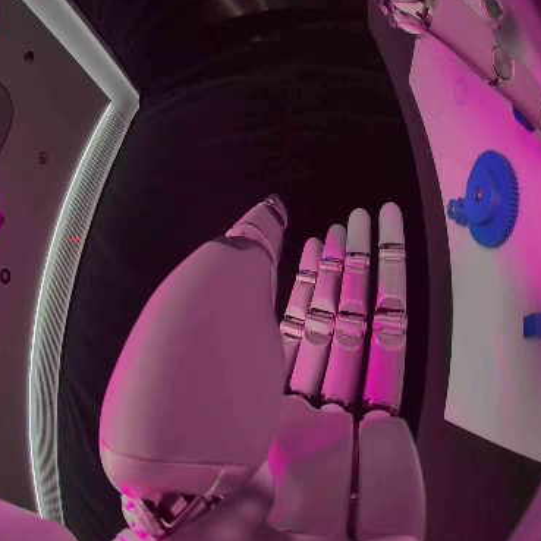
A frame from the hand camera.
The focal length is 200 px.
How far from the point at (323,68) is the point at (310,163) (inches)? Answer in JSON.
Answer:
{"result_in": 20.9}
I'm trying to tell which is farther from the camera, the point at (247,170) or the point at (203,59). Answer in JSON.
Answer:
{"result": "point at (203,59)"}
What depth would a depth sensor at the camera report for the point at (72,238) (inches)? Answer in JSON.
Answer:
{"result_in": 31.5}
